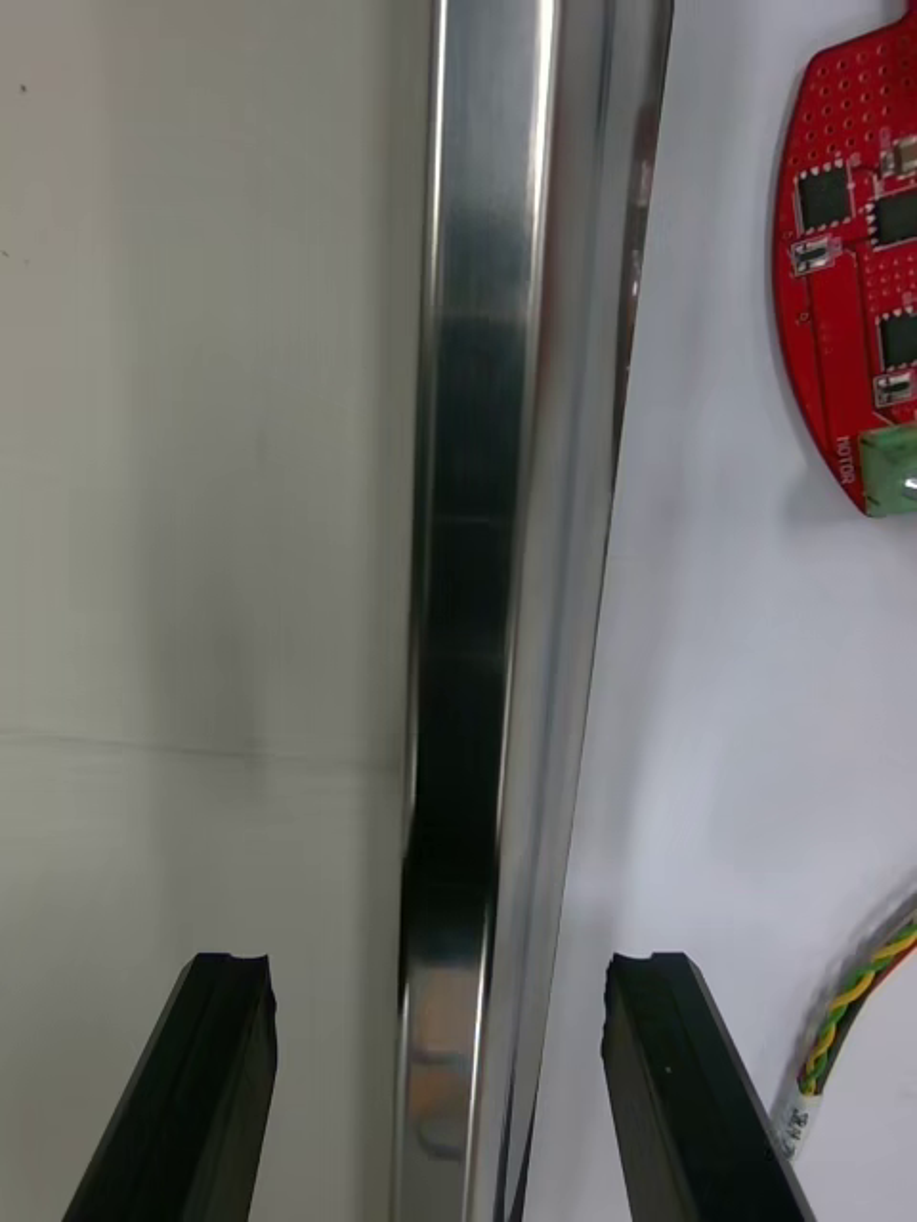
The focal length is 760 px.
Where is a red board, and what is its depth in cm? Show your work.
Location: (858, 191)
Edges: (844, 42), (844, 493)
Apparent size = 493 − 42 = 451 px
Real size ≈ 5.0 cm
Distance = focal length × real size ÷ apparent size = 760 × 5.0 ÷ 451 = 8.4 cm
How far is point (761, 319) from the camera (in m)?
0.093
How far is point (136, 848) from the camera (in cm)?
12.7
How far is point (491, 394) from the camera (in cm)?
6.9
